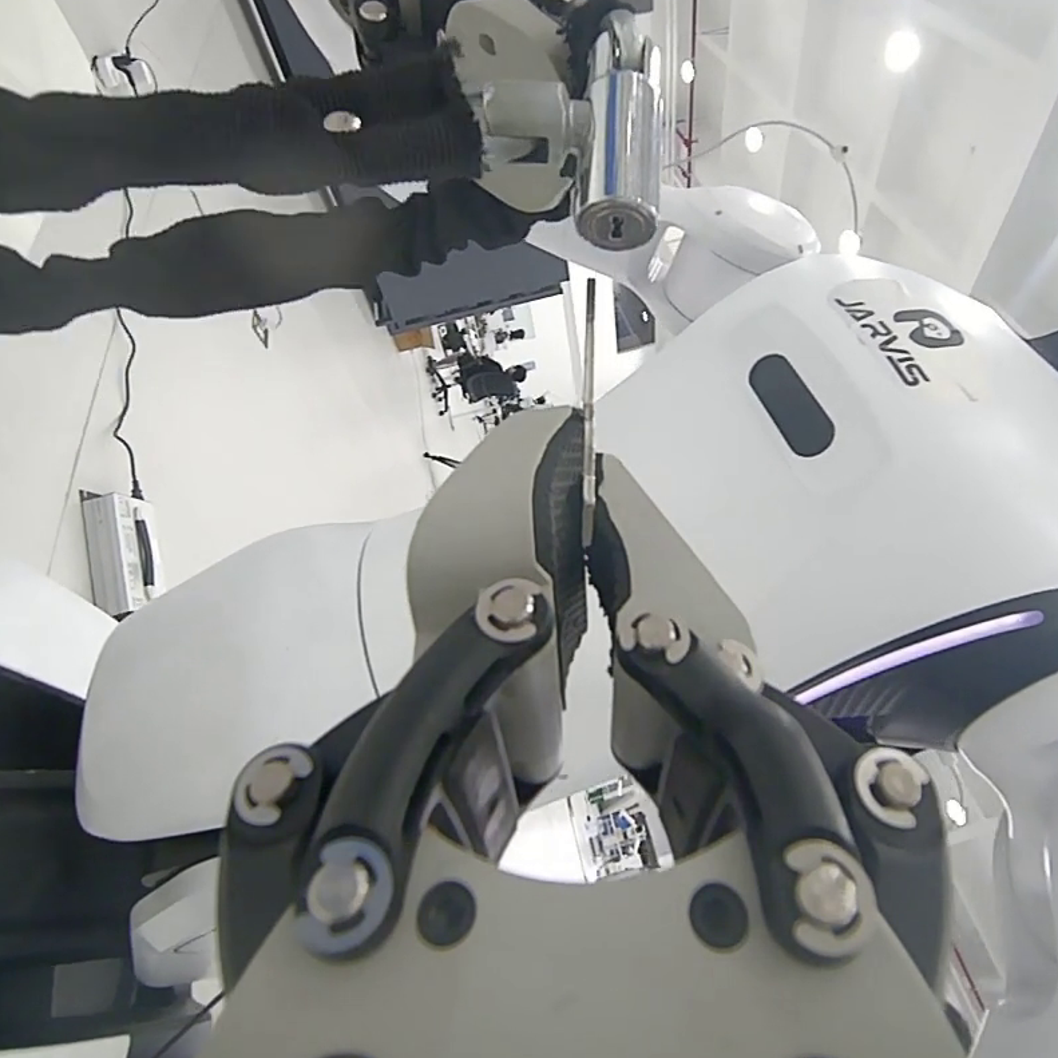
- the shiny silver cylinder @ 625,157 width (real) (inches): 0.6
- estimated depth of the shiny silver cylinder @ 625,157 (inches): 4.9
